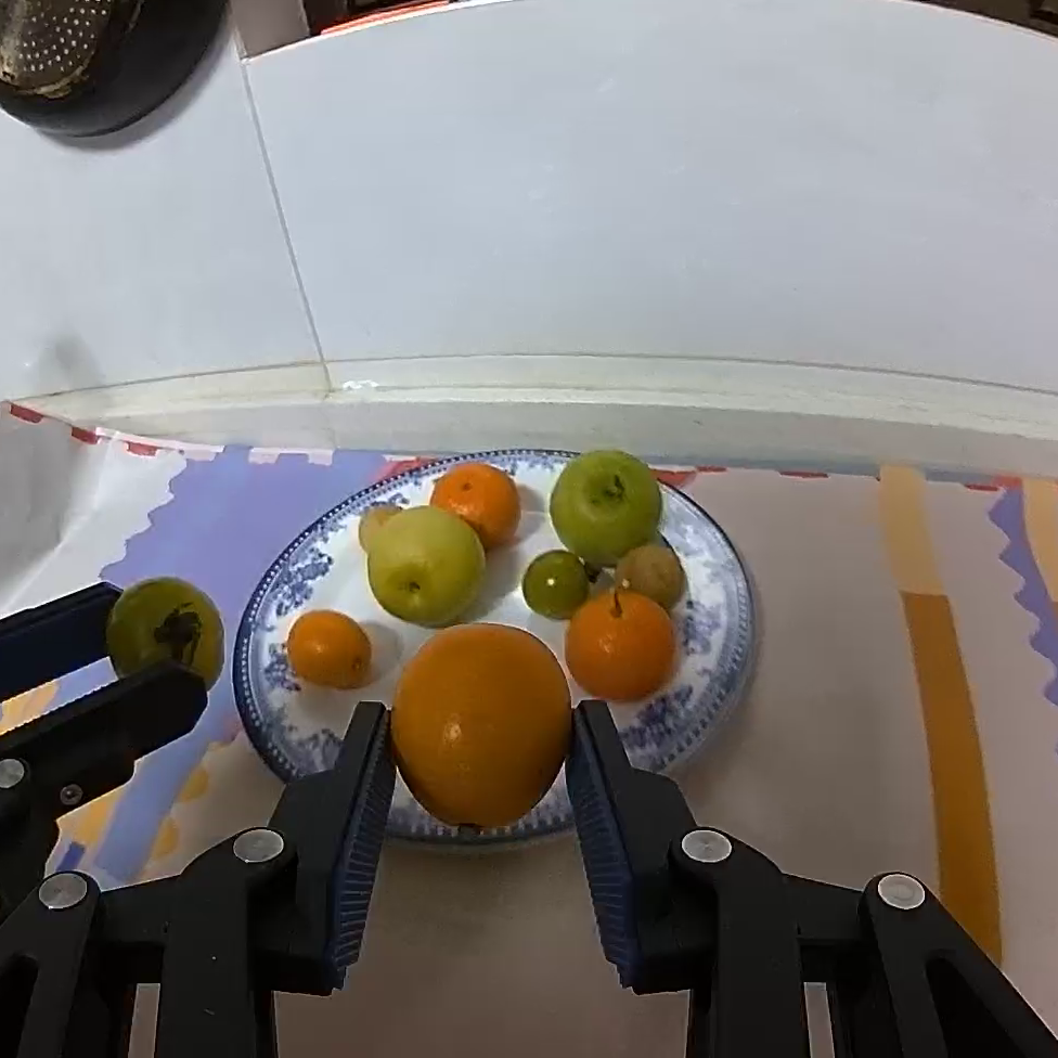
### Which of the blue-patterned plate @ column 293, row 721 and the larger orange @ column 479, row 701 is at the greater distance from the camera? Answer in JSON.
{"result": "blue-patterned plate"}

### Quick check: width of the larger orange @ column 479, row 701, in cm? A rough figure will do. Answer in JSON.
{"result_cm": 3}

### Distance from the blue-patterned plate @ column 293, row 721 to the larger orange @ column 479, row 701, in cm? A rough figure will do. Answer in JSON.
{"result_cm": 16}

